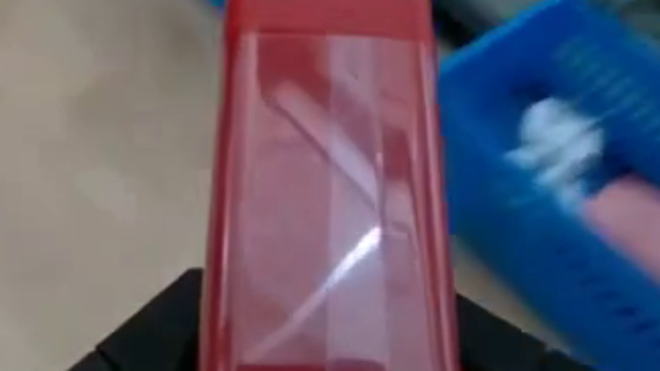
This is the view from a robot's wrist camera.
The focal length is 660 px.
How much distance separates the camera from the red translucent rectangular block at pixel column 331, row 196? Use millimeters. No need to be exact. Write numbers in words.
Seventy-one millimetres
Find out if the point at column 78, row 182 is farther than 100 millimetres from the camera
Yep
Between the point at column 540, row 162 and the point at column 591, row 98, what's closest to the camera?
The point at column 540, row 162
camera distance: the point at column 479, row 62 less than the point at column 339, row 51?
Nope
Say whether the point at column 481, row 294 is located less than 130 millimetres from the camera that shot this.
Nope
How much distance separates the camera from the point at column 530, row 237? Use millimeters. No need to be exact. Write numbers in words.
Two hundred forty-six millimetres
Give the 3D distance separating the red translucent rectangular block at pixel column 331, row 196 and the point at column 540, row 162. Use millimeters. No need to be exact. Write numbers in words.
Two hundred fourteen millimetres
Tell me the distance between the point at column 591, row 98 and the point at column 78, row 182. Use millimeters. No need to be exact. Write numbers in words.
Two hundred twenty-eight millimetres
